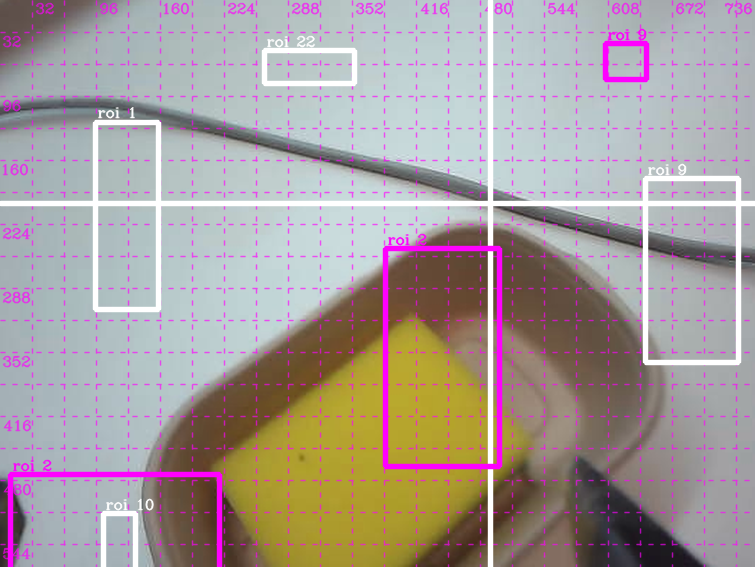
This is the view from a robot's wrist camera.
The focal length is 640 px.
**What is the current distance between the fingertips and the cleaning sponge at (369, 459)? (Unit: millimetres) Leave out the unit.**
37

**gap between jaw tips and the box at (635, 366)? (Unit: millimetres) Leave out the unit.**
145

